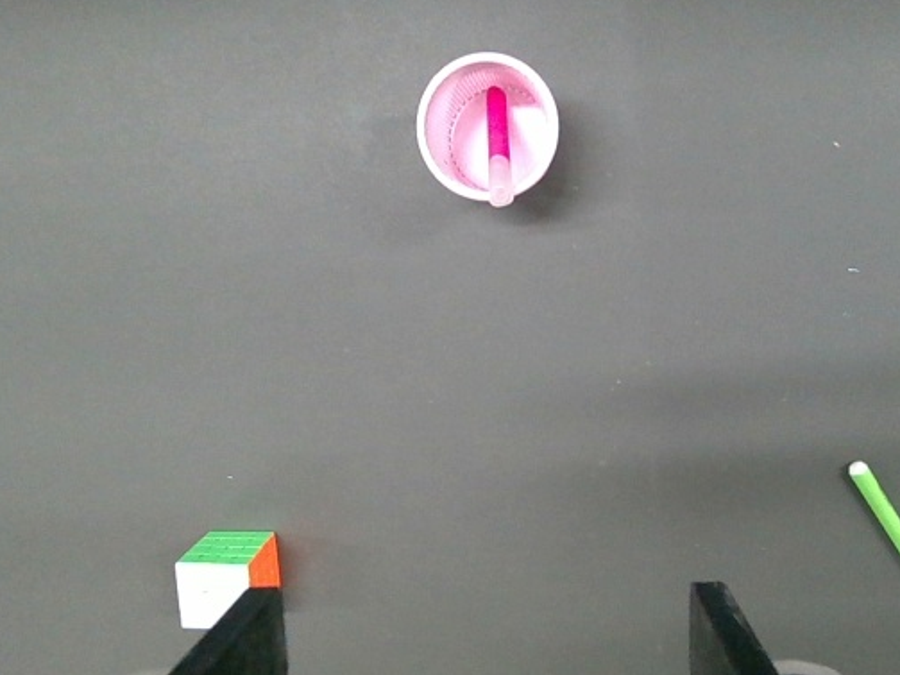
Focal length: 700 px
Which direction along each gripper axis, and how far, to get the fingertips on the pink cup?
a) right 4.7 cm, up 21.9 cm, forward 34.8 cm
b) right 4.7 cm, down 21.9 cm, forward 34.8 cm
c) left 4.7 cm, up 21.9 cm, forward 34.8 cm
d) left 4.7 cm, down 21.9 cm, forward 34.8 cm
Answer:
c
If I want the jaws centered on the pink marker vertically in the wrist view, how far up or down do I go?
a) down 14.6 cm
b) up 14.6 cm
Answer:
b
